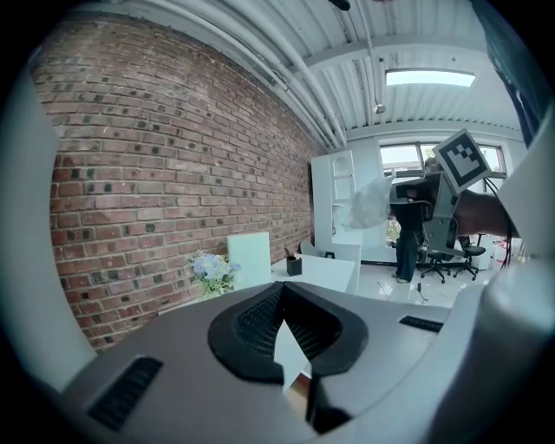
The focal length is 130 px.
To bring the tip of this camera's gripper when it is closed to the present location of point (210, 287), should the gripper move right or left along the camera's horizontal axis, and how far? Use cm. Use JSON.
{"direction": "left", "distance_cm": 23.1}

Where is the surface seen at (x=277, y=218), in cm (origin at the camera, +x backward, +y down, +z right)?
(-121.8, -1.2, -3.3)

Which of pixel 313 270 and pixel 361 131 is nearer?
pixel 313 270

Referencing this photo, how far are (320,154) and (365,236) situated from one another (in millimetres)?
2020

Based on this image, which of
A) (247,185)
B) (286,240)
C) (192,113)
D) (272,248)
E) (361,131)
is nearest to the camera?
(192,113)

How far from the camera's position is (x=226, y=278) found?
1.304 ft

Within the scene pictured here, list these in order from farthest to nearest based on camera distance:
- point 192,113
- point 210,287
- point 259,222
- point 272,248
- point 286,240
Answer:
1. point 286,240
2. point 272,248
3. point 259,222
4. point 192,113
5. point 210,287

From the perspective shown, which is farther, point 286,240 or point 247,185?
point 286,240

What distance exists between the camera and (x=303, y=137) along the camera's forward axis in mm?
1755

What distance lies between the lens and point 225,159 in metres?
0.76

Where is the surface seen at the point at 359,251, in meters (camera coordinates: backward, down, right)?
(-1.485, 0.400, 0.993)

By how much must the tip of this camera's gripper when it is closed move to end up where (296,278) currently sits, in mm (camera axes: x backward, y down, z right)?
(-733, 352, 98)

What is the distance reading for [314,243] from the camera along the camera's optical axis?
6.516ft

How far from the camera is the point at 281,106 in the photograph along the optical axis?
129.0 cm

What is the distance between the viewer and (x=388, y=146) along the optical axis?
2.39m

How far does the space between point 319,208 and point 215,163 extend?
1.44 metres

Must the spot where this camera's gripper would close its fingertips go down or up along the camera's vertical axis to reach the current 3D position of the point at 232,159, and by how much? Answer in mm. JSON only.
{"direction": "up", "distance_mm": 453}

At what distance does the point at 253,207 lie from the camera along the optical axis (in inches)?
38.29

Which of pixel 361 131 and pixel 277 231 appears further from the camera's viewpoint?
pixel 361 131

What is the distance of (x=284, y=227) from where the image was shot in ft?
4.35

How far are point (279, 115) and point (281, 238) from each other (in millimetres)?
1367

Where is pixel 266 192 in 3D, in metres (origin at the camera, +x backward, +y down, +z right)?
(-1.097, -0.233, -0.119)

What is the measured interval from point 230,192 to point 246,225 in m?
0.26

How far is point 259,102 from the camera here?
0.99m

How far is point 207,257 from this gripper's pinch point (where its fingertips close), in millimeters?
395

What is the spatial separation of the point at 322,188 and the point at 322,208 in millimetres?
276

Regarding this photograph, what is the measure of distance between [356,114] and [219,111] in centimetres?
267.1
